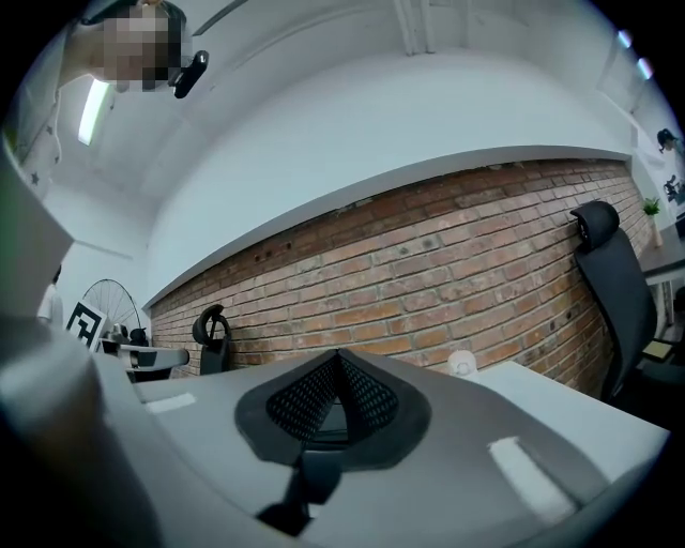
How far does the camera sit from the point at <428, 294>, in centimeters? 47.0
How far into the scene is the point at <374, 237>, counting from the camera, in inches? 22.3
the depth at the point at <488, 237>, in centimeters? 43.4
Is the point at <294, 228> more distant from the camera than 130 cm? nope
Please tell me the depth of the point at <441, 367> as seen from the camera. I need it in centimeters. 40.9
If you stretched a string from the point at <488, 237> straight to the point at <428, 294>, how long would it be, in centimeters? 30.0
